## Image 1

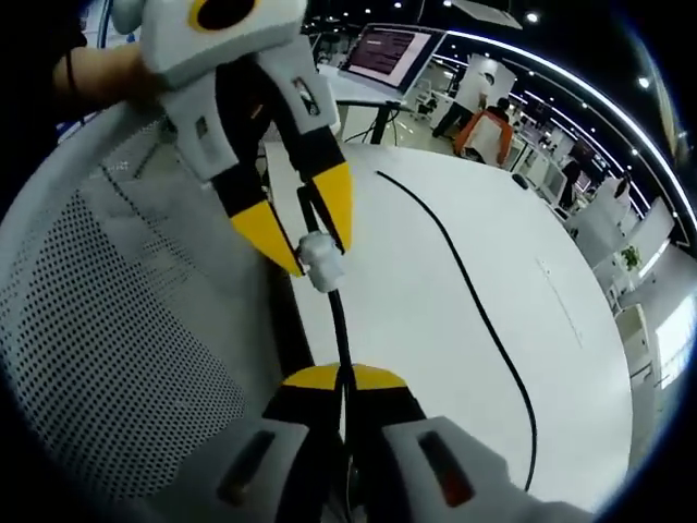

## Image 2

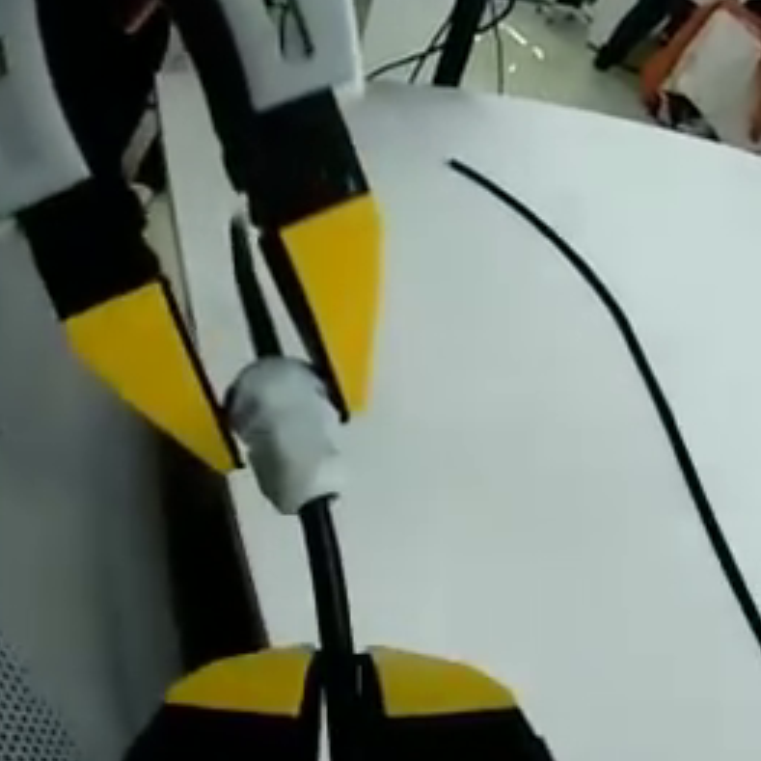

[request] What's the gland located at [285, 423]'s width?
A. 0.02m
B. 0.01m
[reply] A.
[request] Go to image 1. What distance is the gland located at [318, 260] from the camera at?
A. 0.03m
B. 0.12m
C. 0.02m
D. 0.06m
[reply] B.
